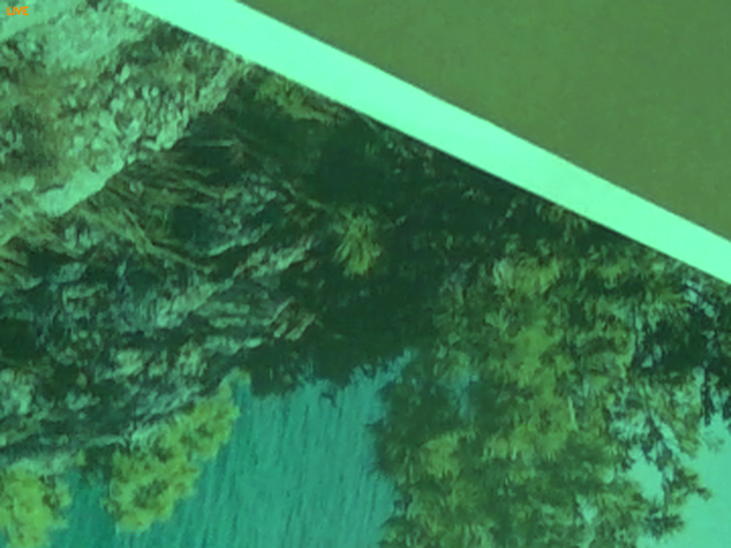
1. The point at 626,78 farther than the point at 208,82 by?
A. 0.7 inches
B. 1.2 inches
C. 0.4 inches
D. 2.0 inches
D.
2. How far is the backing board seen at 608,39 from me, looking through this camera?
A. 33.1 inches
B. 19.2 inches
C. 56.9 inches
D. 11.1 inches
D.
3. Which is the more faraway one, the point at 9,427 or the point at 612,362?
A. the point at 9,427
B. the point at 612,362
B.
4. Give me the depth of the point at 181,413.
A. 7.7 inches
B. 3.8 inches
A.
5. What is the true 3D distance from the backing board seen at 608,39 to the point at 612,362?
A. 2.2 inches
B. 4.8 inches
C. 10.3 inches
B.
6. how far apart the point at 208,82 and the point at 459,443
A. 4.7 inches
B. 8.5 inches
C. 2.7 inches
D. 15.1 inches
A.
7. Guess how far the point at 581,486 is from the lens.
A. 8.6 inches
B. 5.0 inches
A.
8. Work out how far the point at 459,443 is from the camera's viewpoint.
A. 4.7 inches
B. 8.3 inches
B.
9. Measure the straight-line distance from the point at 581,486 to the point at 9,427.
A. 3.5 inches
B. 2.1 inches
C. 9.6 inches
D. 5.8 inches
D.
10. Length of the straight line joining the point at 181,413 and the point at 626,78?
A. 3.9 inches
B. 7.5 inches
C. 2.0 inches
B.
